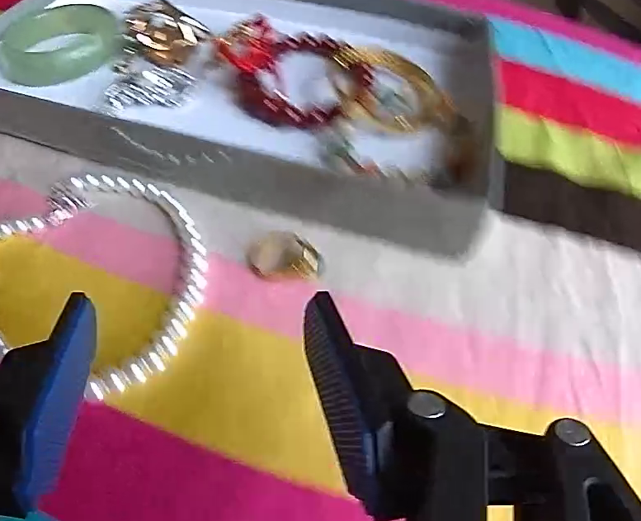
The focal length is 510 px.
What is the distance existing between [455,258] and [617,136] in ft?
0.546

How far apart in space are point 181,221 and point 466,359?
122mm

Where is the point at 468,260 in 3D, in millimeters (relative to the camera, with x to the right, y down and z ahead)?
(61, 1, 201)

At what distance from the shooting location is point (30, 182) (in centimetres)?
20.2

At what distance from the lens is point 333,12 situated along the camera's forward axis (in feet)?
0.980

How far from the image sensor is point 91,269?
17.9 cm

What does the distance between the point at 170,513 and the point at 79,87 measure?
0.736 ft

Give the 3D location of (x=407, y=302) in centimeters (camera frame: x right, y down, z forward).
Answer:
(3.2, 1.6, 18.7)

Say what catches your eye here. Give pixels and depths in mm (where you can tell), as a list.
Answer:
- pearl necklace (189, 264)
- striped blanket (568, 380): 172 mm
- ring (284, 256)
- grey tray (214, 163): 193 mm

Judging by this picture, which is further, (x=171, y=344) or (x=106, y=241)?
(x=106, y=241)

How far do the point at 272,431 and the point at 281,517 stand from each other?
0.092 feet

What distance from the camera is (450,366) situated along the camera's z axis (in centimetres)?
17.2

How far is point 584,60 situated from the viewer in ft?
1.074

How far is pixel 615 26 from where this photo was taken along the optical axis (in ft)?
2.087

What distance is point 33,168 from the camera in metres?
0.208

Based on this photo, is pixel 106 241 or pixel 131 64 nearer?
pixel 106 241

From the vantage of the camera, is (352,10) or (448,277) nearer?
(448,277)

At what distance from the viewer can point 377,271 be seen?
0.636ft
